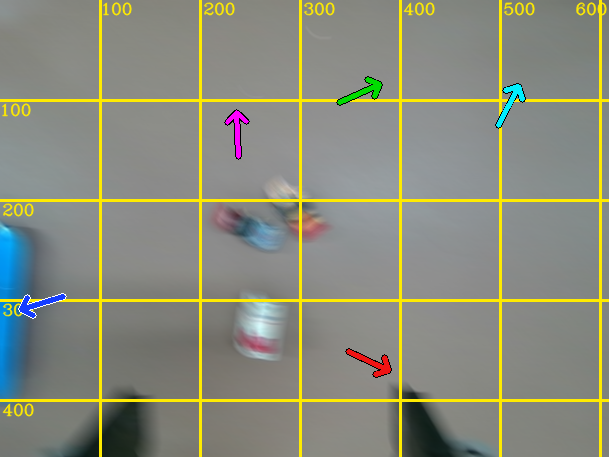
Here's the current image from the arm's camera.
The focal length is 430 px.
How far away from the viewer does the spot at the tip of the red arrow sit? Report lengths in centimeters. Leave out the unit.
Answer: 61.4
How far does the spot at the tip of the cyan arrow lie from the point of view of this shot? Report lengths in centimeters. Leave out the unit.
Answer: 61.8
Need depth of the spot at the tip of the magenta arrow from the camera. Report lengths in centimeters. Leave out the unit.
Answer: 61.5
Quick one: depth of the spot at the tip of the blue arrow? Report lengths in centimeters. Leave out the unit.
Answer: 61.2
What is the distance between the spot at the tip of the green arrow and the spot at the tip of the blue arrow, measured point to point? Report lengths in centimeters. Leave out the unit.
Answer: 61.6
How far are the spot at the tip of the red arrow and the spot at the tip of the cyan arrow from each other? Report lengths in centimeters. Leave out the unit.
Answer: 45.0
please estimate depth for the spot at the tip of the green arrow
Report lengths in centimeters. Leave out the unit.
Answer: 61.6
